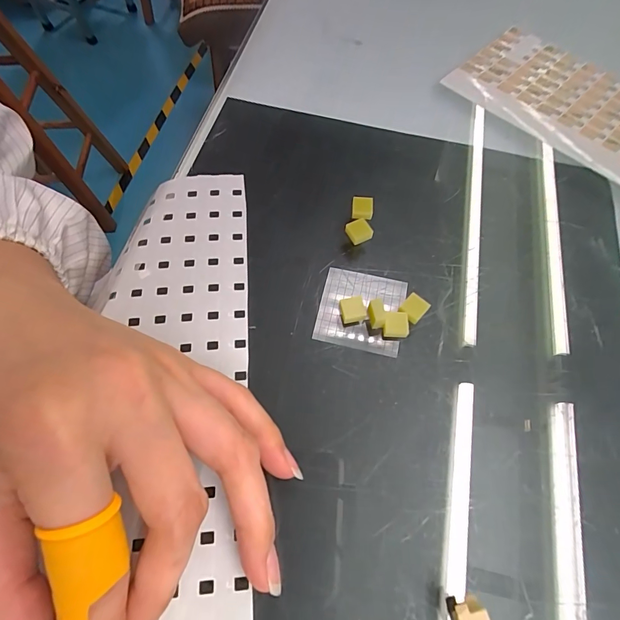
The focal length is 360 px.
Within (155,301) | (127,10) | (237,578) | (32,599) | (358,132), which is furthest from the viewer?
(127,10)

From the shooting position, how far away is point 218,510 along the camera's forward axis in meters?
0.133

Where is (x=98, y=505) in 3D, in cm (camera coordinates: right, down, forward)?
(-5.5, 5.0, 9.4)

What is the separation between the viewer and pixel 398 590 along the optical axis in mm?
124

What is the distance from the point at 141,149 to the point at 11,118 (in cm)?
125.2

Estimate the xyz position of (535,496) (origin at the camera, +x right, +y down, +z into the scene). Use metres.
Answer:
(0.467, 0.386, 0.753)

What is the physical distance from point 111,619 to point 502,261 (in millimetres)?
887

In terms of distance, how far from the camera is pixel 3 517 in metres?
0.106

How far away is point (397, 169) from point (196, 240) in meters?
0.121

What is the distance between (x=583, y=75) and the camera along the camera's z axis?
243 mm

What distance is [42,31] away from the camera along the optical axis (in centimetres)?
167.0

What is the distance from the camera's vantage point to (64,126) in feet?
3.504

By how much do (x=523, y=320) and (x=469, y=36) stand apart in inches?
27.41

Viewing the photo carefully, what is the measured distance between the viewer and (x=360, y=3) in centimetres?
23.3

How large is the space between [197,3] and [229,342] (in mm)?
1067

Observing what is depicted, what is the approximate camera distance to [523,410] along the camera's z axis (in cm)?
82.1

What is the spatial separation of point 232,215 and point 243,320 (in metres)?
0.060

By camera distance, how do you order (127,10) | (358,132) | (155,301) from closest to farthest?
(155,301), (358,132), (127,10)

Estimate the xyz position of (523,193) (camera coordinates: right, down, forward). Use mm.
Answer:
(390, -213, 667)

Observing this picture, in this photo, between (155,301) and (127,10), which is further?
(127,10)

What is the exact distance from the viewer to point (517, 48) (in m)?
0.253

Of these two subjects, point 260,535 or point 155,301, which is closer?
point 260,535
